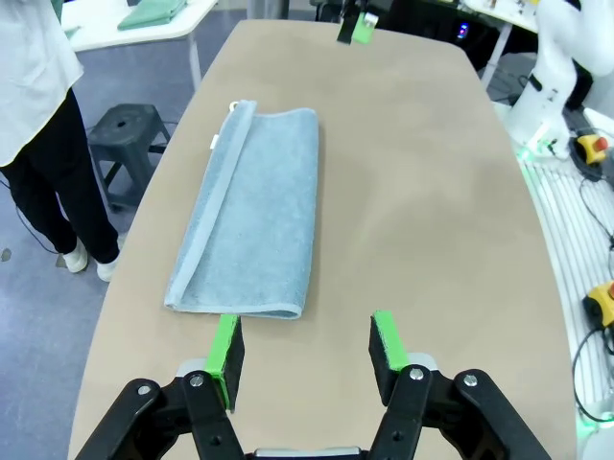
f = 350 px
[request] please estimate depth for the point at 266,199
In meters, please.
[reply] 0.455 meters
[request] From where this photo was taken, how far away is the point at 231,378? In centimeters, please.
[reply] 11.2 centimeters
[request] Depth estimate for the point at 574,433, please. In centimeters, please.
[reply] 28.9 centimeters
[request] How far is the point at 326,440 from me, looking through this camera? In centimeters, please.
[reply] 30.1 centimeters
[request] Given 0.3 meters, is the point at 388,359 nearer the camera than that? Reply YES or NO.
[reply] YES
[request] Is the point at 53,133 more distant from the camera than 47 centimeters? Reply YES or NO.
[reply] YES
